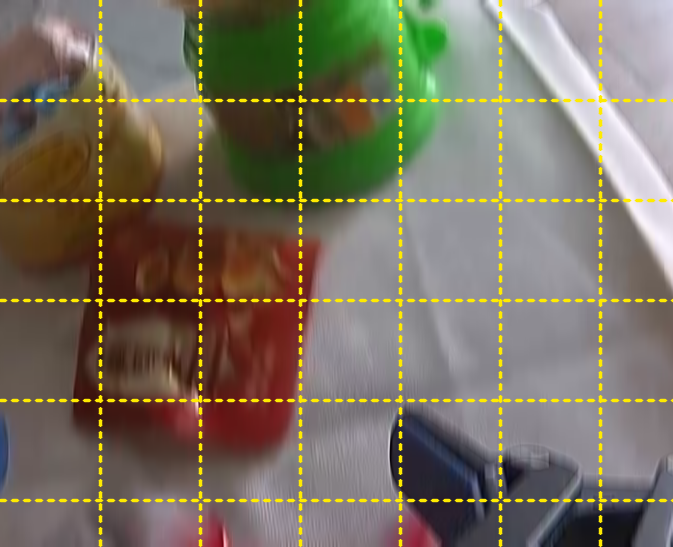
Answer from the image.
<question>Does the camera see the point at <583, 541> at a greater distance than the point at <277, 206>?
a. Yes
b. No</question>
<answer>b</answer>
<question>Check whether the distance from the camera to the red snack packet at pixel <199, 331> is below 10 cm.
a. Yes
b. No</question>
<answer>b</answer>
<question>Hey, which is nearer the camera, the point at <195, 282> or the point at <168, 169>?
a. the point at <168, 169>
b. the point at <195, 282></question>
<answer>b</answer>
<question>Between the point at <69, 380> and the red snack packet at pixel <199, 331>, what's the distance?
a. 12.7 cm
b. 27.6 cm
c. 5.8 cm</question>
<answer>c</answer>
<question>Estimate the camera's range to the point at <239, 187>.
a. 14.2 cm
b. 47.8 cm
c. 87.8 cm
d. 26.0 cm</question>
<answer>d</answer>
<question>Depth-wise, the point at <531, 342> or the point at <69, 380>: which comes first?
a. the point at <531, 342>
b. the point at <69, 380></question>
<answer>a</answer>
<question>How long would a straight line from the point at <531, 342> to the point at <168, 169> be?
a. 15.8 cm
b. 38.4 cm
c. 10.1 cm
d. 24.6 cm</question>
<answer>a</answer>
